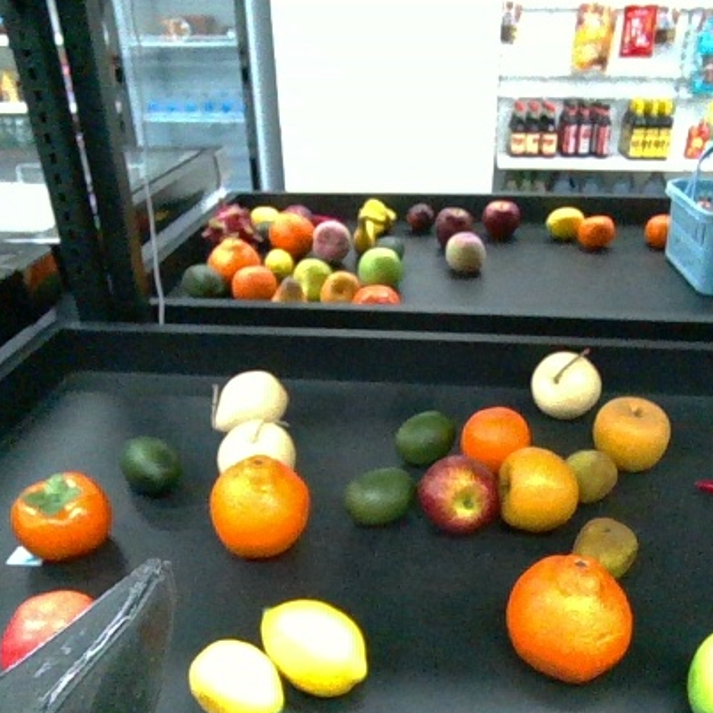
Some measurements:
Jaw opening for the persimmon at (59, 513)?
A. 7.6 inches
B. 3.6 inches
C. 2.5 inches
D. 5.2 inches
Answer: B
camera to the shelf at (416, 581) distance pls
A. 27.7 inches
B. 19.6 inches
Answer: A
